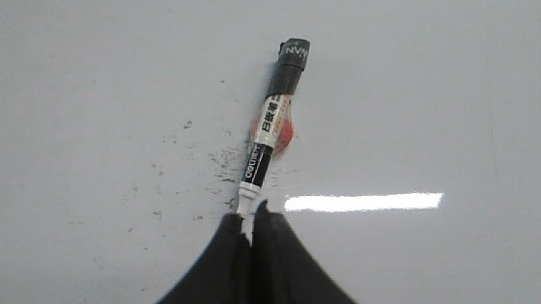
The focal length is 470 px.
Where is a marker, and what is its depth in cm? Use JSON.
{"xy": [295, 49], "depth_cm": 32.6}
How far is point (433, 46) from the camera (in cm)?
35.5
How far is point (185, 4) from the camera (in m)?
0.36
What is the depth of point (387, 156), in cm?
34.0
